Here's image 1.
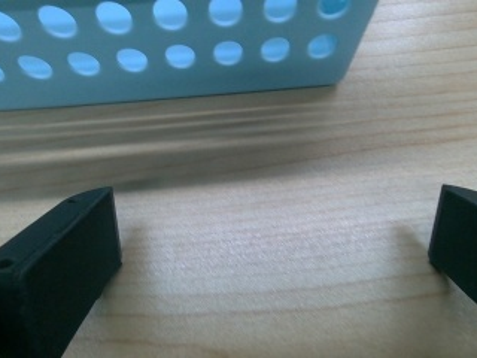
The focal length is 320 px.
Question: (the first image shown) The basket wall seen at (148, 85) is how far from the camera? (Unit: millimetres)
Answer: ~113 mm

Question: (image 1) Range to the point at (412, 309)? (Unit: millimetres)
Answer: ~90 mm

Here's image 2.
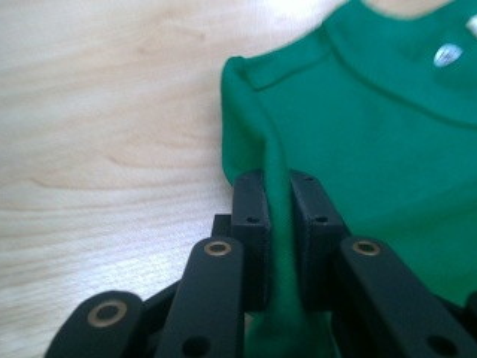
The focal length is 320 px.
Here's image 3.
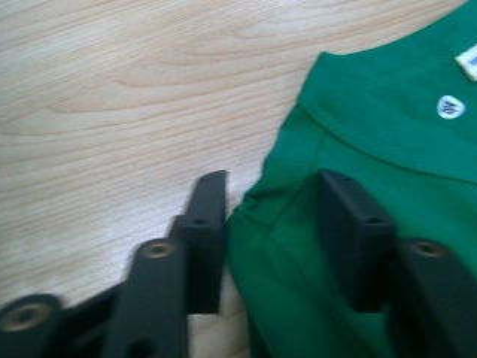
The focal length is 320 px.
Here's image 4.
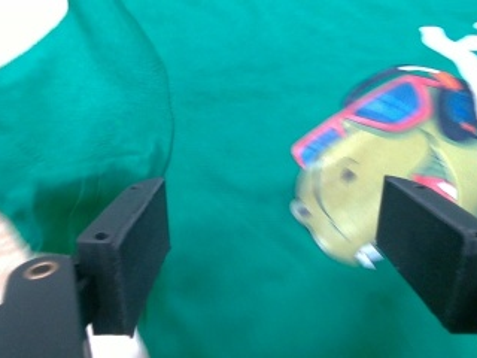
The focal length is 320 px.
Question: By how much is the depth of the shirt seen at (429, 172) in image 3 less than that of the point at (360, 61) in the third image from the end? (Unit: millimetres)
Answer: 29 mm

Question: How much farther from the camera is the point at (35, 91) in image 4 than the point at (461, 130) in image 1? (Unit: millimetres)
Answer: 34 mm

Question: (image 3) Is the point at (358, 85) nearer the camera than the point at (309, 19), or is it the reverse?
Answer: the point at (358, 85)

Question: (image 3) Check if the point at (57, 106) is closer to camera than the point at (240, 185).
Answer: no

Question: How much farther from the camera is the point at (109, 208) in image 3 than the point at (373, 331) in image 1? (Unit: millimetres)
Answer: 29 mm

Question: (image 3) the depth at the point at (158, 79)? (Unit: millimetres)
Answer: ~133 mm

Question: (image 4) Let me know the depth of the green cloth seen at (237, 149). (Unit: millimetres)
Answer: ~142 mm

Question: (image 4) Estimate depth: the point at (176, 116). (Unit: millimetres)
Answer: ~149 mm

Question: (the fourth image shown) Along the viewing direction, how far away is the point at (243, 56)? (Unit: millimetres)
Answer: ~169 mm

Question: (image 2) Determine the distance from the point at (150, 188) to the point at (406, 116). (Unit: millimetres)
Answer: ~98 mm

